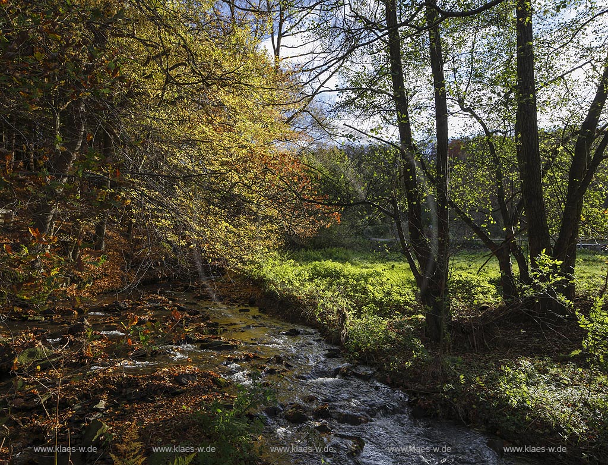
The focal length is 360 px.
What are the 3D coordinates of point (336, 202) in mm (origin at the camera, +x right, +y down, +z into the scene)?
(645, -587, 7109)

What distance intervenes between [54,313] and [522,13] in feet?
40.9

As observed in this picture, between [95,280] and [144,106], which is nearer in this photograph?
[144,106]

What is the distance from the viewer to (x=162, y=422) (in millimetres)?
4730

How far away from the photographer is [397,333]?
8109mm

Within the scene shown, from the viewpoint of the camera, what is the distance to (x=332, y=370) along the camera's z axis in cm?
714

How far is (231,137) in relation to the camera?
9.17 m

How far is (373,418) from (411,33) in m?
5.98

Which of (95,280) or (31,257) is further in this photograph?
(95,280)

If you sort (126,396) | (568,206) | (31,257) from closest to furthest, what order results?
1. (31,257)
2. (126,396)
3. (568,206)

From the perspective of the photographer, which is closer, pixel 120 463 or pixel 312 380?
pixel 120 463

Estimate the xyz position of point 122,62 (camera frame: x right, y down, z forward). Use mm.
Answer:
(-1811, -1692, 3623)

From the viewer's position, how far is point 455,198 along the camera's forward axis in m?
9.06

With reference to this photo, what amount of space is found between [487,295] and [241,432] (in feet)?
28.7

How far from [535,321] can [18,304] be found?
12.3m

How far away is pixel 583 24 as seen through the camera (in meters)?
7.25

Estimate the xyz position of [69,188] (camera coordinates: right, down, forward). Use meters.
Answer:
(-1.68, -0.31, 2.59)

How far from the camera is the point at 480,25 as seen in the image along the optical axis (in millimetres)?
7289

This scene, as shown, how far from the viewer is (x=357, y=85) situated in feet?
22.5

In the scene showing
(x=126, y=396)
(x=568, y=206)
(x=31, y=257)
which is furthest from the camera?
(x=568, y=206)

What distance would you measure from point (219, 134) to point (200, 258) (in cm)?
355

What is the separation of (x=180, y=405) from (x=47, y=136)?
4.77 m

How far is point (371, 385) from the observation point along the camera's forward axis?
6.61 m
